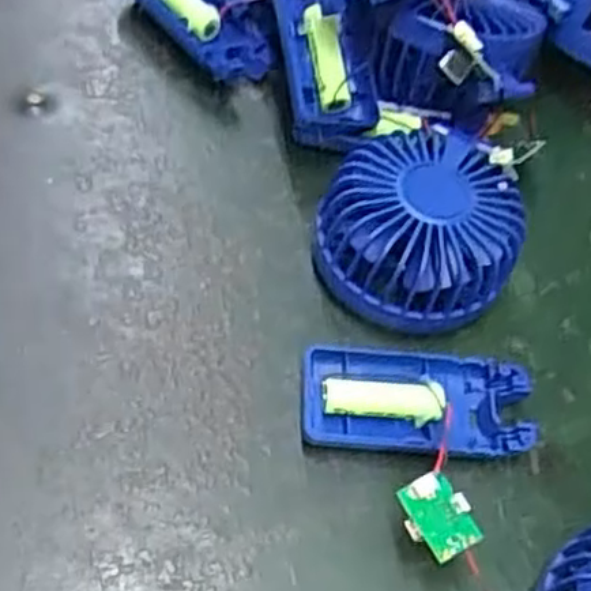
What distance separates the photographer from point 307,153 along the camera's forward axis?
45.8 centimetres

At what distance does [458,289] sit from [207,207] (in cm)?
12.2

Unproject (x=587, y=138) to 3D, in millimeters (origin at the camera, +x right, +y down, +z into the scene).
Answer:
(149, -78, 502)

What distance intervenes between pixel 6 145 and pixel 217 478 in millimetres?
199

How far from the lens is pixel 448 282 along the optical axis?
15.42 inches

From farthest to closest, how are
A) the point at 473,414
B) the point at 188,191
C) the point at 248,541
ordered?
the point at 188,191 > the point at 473,414 > the point at 248,541

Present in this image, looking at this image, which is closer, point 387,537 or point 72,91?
point 387,537

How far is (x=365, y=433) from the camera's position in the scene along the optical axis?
0.365m

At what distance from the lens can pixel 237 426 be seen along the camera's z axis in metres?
0.365

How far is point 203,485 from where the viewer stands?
0.348 meters

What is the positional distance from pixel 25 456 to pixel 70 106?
0.188 meters

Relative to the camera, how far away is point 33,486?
33.8 centimetres

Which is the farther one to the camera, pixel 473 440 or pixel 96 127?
pixel 96 127

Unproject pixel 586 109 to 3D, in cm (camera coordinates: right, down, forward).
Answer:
(14.9, -9.3, 50.8)

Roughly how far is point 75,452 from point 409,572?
5.53 inches

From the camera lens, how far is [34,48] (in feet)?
1.562

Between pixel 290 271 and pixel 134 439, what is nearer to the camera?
pixel 134 439

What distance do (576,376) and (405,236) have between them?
102 mm

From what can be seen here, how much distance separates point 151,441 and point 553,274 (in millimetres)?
207

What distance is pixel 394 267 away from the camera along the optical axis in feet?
1.272

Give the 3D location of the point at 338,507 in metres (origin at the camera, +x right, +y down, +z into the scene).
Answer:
(0.017, 0.085, 0.354)

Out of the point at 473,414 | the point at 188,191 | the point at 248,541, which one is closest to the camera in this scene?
the point at 248,541

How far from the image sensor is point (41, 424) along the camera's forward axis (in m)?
0.355
